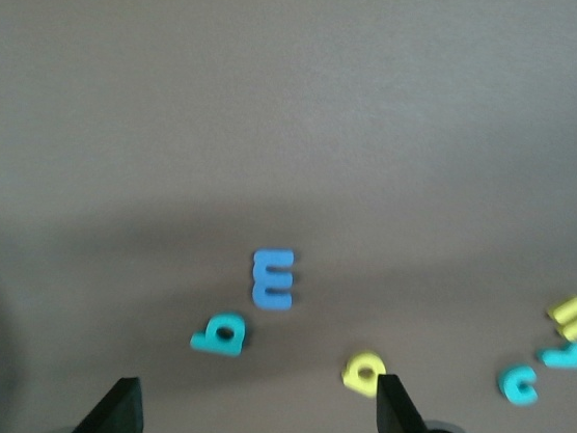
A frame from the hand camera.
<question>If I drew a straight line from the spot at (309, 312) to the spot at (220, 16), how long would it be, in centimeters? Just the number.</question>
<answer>18</answer>
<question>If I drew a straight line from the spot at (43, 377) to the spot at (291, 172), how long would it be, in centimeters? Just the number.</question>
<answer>20</answer>
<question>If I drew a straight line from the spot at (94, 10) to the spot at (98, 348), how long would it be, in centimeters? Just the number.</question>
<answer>20</answer>
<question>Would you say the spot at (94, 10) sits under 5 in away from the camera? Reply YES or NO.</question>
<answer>NO.</answer>
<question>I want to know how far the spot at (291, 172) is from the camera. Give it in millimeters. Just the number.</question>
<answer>241</answer>
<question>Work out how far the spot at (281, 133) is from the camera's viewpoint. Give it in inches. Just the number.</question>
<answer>9</answer>
